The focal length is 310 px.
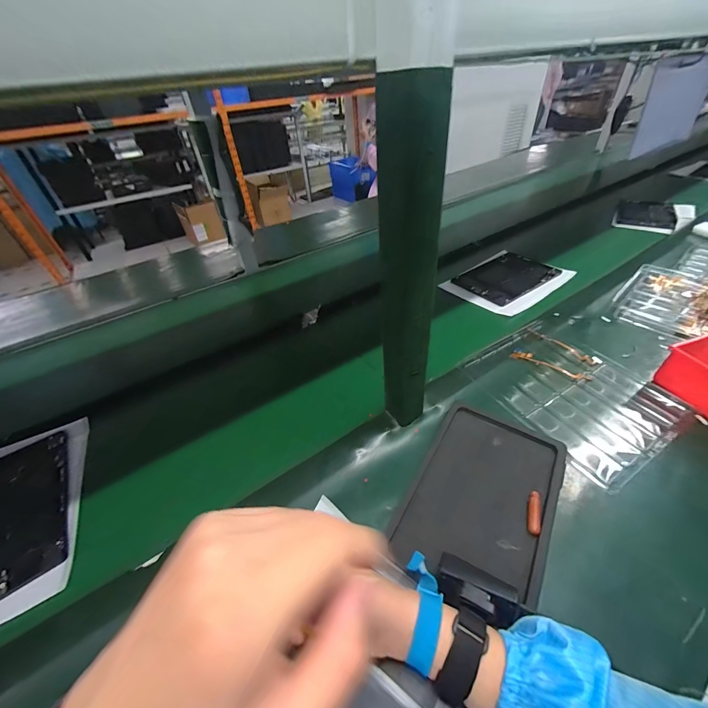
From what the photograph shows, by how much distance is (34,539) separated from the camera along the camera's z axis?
39.0 cm

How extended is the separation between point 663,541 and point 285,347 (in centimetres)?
71.0

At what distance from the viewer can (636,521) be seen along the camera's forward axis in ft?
1.207

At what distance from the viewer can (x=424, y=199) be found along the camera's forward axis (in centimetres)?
27.2

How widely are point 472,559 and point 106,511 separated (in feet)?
1.524

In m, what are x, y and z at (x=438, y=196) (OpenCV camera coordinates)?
(0.076, -0.141, 0.280)

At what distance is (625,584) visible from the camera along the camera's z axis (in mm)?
331

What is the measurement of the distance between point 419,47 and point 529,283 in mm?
670

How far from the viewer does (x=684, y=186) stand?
1.177 metres

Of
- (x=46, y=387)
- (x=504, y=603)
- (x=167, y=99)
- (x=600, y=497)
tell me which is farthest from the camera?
(x=167, y=99)

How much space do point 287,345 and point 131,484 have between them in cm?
42.4

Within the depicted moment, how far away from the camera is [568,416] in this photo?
482 mm

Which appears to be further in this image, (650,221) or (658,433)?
(650,221)

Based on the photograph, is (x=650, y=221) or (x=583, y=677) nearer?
(x=583, y=677)

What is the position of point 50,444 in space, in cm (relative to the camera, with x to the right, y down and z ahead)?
(-49.4, 14.7, 50.7)

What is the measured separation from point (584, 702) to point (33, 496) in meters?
0.644

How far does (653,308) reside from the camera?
2.094ft

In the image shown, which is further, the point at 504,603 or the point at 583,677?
the point at 504,603

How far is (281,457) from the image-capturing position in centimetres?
49.0

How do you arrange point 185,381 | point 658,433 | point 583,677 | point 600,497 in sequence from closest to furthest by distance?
point 583,677
point 600,497
point 658,433
point 185,381

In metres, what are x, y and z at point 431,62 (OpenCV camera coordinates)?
(0.053, -0.198, 0.212)

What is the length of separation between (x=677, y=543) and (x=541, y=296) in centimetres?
50.3

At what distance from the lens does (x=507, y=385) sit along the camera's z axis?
0.525m
